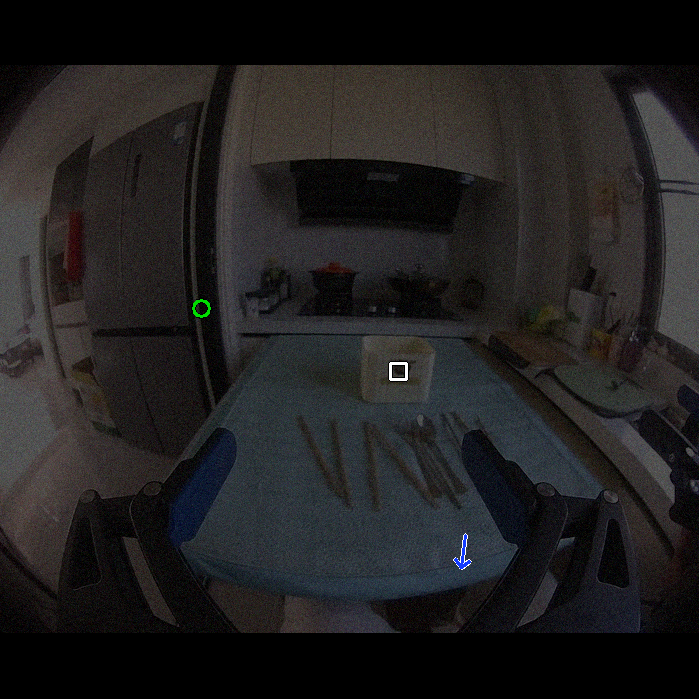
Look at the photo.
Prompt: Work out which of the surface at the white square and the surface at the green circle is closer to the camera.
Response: The surface at the white square

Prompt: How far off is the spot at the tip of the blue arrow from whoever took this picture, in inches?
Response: About 9.5 inches

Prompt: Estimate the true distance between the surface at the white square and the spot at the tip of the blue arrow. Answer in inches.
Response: About 16.6 inches

